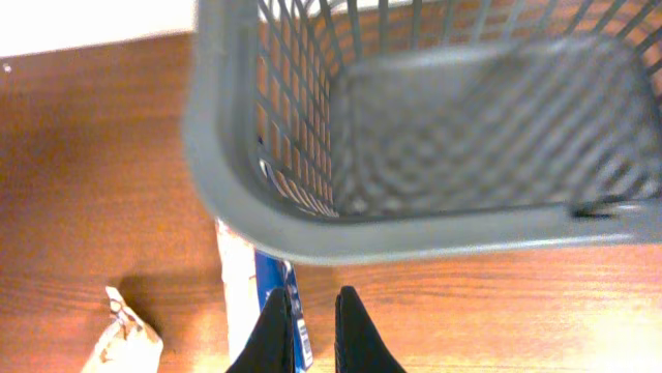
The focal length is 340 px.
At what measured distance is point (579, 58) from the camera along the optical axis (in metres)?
0.393

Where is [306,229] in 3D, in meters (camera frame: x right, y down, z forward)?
(-0.011, 0.017, 0.135)

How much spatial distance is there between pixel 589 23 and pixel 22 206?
79.1cm

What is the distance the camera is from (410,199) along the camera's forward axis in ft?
1.244

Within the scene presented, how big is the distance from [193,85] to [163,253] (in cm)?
34.7

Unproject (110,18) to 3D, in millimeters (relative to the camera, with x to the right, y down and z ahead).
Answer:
(-342, -260, 510)

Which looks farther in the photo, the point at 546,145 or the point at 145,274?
the point at 145,274

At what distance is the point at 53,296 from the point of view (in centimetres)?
44.4

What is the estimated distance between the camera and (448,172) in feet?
1.253

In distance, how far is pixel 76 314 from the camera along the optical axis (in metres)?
0.433

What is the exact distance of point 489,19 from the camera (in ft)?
1.245

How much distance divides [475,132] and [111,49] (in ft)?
1.931

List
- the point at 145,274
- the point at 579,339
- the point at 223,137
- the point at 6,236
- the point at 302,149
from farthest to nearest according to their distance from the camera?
1. the point at 6,236
2. the point at 145,274
3. the point at 579,339
4. the point at 302,149
5. the point at 223,137

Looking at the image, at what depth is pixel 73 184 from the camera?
491mm

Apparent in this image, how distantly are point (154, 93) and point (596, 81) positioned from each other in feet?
1.961

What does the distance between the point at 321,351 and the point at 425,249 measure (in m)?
0.303

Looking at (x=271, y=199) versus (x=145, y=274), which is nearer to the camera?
(x=271, y=199)

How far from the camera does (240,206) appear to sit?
0.140 meters

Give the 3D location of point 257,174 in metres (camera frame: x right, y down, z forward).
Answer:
(-0.036, -0.006, 0.157)

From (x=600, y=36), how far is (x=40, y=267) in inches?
30.34

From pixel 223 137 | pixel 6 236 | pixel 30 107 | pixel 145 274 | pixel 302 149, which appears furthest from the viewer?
pixel 30 107

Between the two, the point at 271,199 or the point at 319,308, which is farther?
the point at 319,308

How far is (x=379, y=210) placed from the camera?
38.0 centimetres
